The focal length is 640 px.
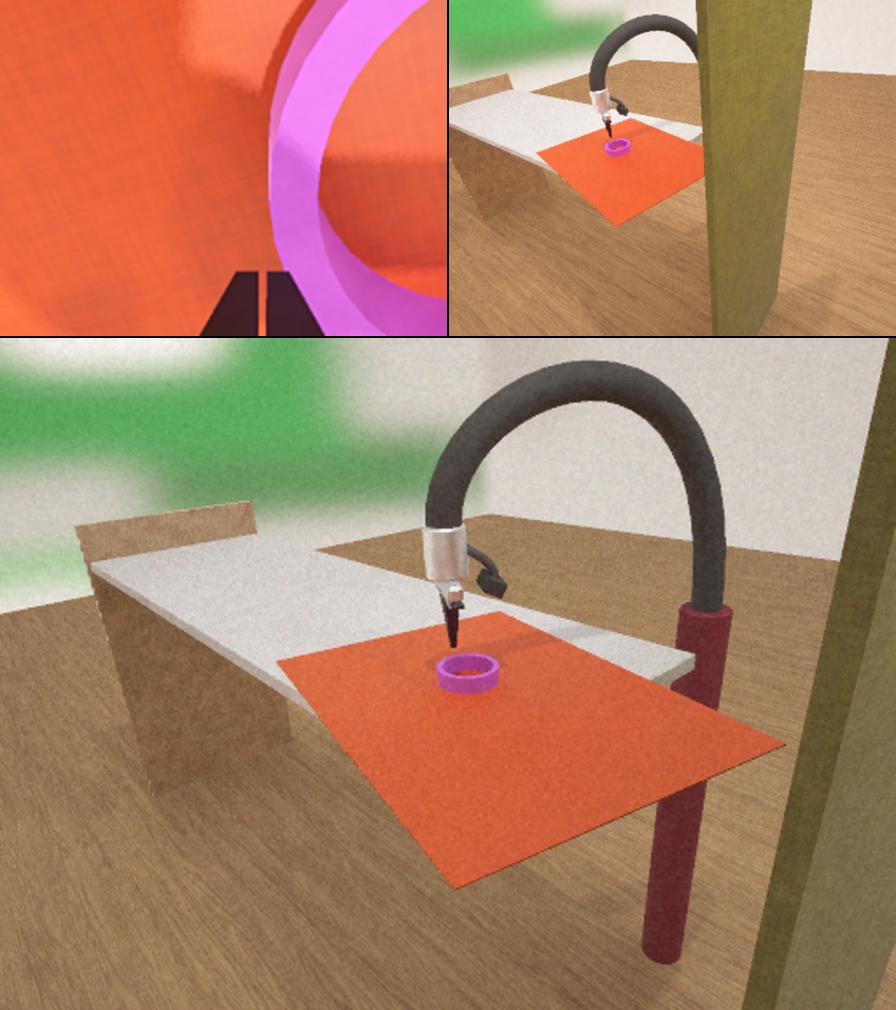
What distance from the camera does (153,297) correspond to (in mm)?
142

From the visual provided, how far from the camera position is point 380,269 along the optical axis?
0.14 meters

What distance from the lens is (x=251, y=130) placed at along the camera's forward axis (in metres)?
0.12

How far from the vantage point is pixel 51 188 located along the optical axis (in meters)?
0.13

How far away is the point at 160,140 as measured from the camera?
12.7 cm

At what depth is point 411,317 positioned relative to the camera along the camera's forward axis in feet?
0.41

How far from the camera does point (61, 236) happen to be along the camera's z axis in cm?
13.7

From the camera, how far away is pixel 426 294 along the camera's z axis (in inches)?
5.41

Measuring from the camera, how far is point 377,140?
12.4cm
